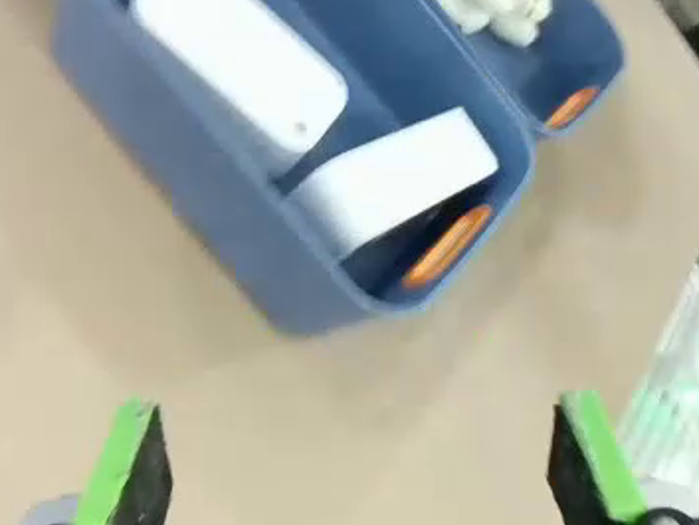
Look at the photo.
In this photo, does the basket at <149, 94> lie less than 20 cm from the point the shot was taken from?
no
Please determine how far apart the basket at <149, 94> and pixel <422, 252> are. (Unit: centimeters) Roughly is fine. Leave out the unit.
21
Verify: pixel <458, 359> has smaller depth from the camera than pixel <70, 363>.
no
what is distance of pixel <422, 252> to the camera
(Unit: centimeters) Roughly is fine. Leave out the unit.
47
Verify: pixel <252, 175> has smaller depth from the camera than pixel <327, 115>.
yes
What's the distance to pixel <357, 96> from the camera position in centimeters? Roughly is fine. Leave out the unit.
51
